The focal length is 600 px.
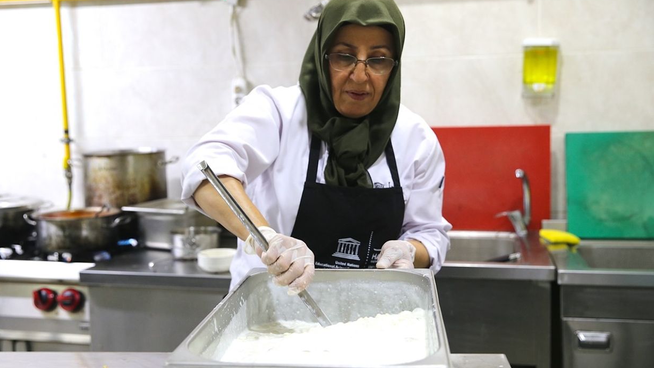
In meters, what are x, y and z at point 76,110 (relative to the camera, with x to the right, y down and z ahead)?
(-1.25, -0.36, 2.99)

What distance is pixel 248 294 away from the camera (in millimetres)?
1159

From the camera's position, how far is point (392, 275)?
1.22 meters

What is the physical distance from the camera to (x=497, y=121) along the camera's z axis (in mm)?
2661

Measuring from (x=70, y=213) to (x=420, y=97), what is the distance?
1.62 m

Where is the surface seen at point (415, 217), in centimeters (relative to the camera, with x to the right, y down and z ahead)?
(25, 9, 172)

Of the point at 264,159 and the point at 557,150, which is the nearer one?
the point at 264,159

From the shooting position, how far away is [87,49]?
2.94m

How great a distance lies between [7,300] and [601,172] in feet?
8.14

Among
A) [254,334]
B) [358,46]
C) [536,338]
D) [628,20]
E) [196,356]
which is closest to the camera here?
[196,356]

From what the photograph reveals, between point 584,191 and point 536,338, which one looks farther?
point 584,191

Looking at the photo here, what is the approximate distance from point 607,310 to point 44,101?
8.81ft

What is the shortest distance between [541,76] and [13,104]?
2537 millimetres

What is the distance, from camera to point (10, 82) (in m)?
3.02

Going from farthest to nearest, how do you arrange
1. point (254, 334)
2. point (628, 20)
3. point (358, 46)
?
point (628, 20) > point (358, 46) > point (254, 334)

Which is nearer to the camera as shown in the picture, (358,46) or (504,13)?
(358,46)

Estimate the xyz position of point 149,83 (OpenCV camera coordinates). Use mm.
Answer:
(-860, -487, 2916)

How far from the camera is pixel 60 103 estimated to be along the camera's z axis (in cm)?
300

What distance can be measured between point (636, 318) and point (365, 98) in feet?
3.97

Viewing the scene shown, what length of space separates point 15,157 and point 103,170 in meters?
0.68

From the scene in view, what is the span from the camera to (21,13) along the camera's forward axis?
2.98 meters

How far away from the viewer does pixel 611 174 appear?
253cm

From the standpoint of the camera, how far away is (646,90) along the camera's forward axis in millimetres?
2548
